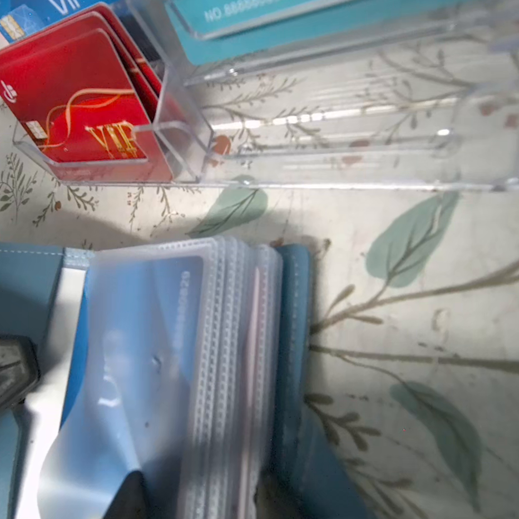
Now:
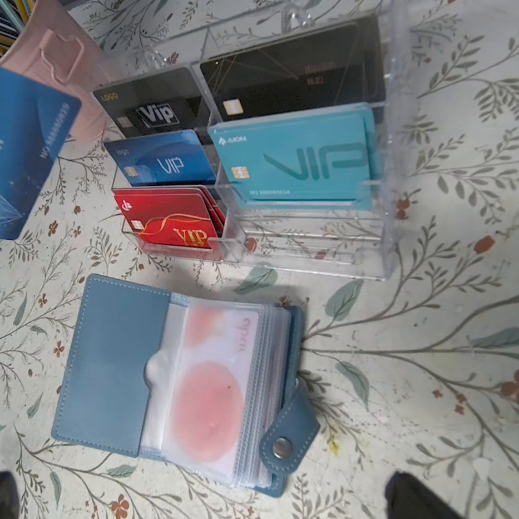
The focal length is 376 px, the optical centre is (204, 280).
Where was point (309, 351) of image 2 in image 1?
[330, 353]
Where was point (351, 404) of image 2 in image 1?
[431, 487]
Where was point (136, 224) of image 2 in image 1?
[34, 129]
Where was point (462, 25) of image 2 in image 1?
out of view
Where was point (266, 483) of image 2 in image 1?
out of view
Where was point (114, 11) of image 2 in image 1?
out of view
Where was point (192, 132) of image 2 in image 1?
out of view
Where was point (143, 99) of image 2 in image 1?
out of view
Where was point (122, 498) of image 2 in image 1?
out of view
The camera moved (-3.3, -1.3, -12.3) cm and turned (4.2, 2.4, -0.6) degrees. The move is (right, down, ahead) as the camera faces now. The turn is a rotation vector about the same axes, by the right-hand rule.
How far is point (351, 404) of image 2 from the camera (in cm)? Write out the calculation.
Same point in image 1: (431, 487)
Lens distortion: small, but non-square pixels can throw off triangulation
Estimated depth ≈ 20.8 cm
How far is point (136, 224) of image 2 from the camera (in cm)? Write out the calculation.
Same point in image 1: (34, 129)
Lens distortion: small, but non-square pixels can throw off triangulation
Estimated depth ≈ 30.6 cm
